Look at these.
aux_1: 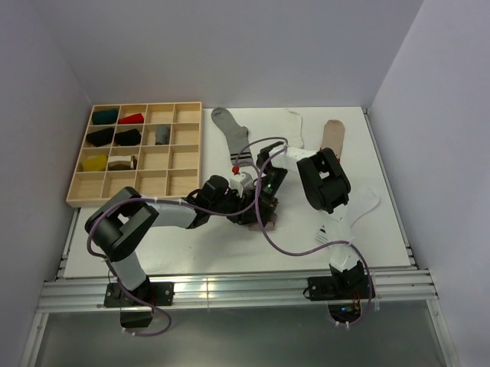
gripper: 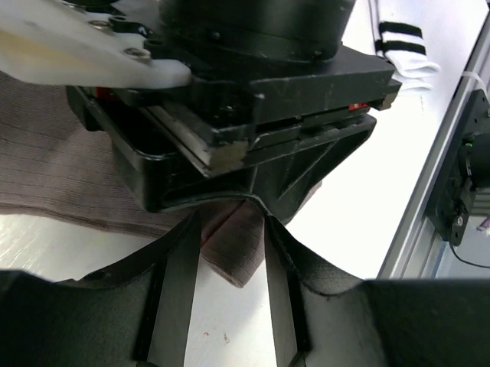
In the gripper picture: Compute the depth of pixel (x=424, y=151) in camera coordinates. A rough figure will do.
Maybe 316 millimetres.

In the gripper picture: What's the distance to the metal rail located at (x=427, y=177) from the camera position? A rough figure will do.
314 millimetres.

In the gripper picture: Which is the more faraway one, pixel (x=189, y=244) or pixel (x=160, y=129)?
Pixel (x=189, y=244), by depth.

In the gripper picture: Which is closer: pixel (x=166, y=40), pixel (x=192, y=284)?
Pretty sure it's pixel (x=166, y=40).

